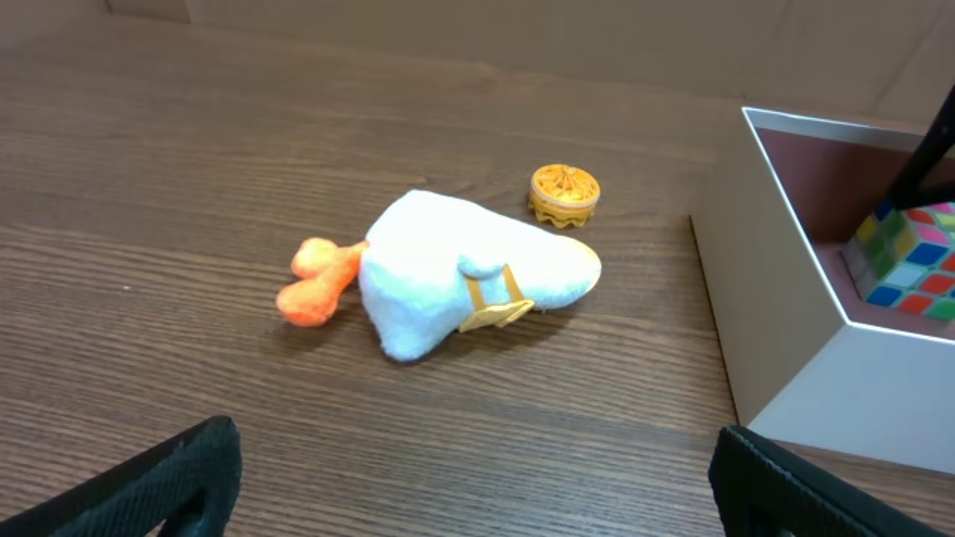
(1) what's the side-to-side gap from the fingers to the box near (840, 363)
Solution: 15 cm to the right
(2) Along the approach direction, how far is the box near (840, 363) past the fingertips?
Solution: 9 cm
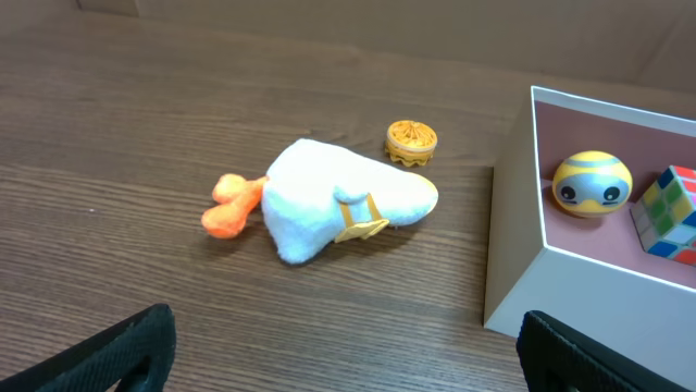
(3) what's the side-to-side gap from the fingers to the yellow toy near (593, 181)
Solution: 20 cm to the right
(4) Along the approach direction, how far is the colour cube past the fingertips?
Solution: 19 cm
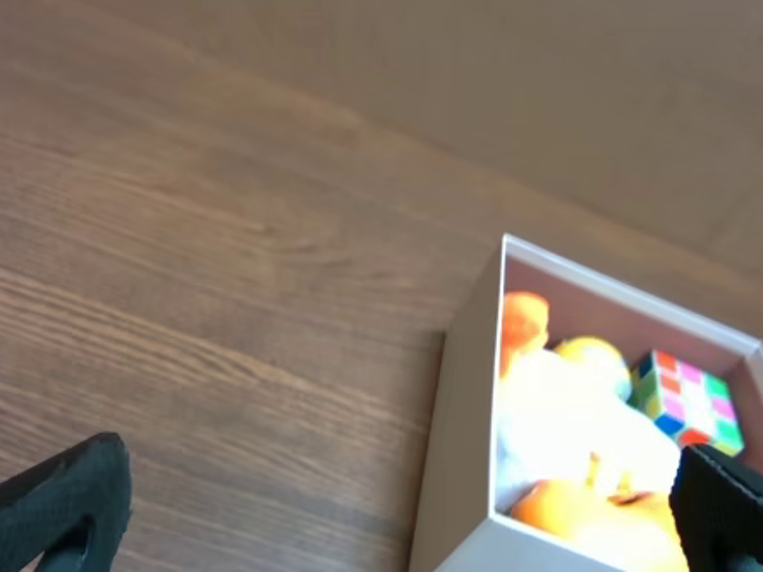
(5) what's the side-to-side gap from the fingers to the cube near (683, 397)
Solution: 18 cm to the right
(6) Along the approach direction, how far is the cube near (683, 397) past the fingertips?
Solution: 21 cm
